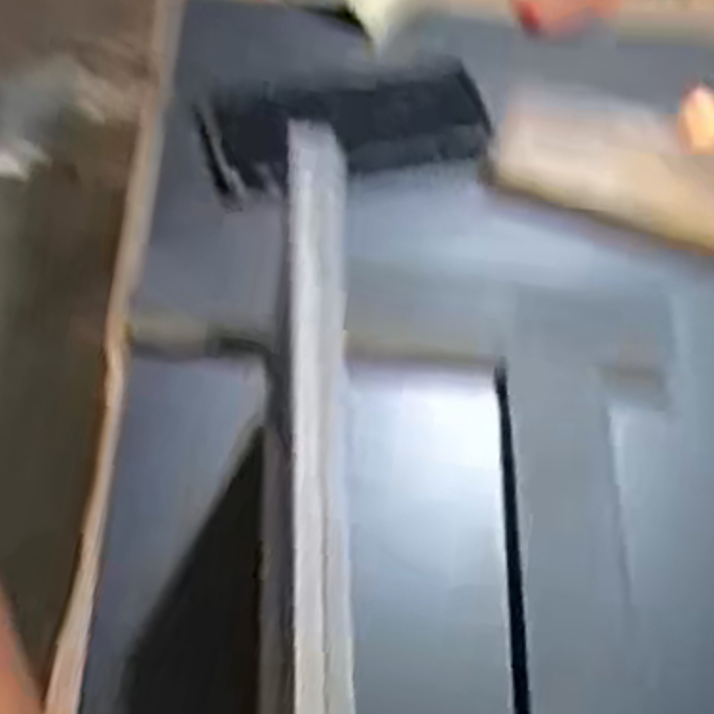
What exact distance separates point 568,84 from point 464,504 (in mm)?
266

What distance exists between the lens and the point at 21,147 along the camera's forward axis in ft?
5.92

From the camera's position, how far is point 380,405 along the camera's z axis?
2.529 ft

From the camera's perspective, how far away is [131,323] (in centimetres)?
71.1

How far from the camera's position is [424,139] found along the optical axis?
0.81 meters

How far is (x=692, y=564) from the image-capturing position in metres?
0.80

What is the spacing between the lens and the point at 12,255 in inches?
70.83

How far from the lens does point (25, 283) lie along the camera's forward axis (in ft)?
5.85

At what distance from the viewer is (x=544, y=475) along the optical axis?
29.94 inches

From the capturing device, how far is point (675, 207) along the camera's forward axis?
2.604 feet

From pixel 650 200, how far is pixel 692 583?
0.712ft

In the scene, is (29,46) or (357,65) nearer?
(357,65)

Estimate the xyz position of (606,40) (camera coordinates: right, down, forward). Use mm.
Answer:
(159, -203, 905)

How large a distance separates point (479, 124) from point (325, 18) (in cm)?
12.2

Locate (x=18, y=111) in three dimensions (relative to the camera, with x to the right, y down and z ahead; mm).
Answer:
(-455, -331, 1834)

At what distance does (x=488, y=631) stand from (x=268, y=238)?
27.8 centimetres

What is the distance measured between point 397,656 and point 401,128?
1.067 feet

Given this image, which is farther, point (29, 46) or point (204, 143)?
point (29, 46)

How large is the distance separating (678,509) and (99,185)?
110.9cm

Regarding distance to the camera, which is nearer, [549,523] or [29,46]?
[549,523]

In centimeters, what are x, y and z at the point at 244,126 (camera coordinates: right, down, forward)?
(-6.3, -13.0, 77.7)
